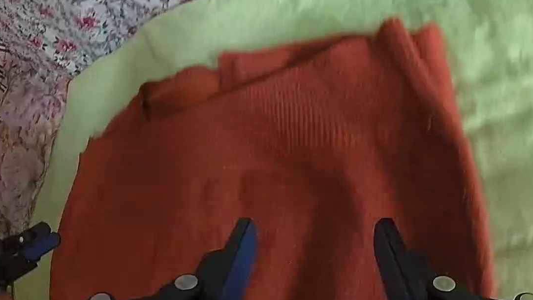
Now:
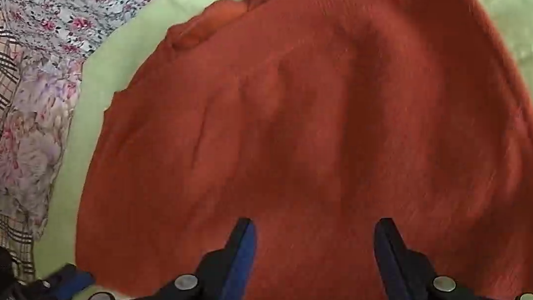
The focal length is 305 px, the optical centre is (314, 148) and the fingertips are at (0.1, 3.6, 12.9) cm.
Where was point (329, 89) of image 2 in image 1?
[289, 239]
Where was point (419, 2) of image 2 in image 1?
[405, 152]
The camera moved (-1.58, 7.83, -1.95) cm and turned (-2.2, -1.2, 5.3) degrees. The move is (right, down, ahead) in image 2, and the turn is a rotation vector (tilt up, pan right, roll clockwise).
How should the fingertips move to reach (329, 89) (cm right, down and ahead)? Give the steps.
Match in image 1: (289, 239)
Lens distortion: small
Corrected for the turn = (289, 239) rotated by (2.2, 1.2, -5.3) degrees = (304, 228)
Disparity in y = 228 - 89 = 139 px
Pixels from centre = 228 - 148 = 80 px
Depth = (focal length * move down - pixels from centre * move ahead) / disparity = (305 * 7.83 - 80 * (-1.95)) / 139 = (2388.15 - (-156)) / 139 = 2544.15 / 139 = 18.3 cm
Right of the camera = (x - centre x) * depth / focal length = (329 - 314) * 18.3 / 305 = 0.9 cm
Down from the camera = (y - centre y) * depth / focal length = (89 - 148) * 18.3 / 305 = -3.5 cm
From the fingertips = (right, down, depth) - fingertips = (0.9, -3.5, 18.3) - (0.1, 3.6, 12.9) = (0.8, -7.1, 5.4) cm
Would closing now pinch that exact spot? no
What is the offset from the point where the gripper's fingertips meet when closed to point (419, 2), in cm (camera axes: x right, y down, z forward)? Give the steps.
Match in image 1: (405, 152)
Lens distortion: too large to triangulate
Depth: about 15.8 cm
Right of the camera: about 6.2 cm
Down from the camera: about -8.6 cm
From the fingertips = (right, down, depth) - fingertips = (6.2, -8.6, 15.8) - (0.1, 3.6, 12.9) = (6.1, -12.2, 2.9) cm
Would closing now pinch that exact spot? no
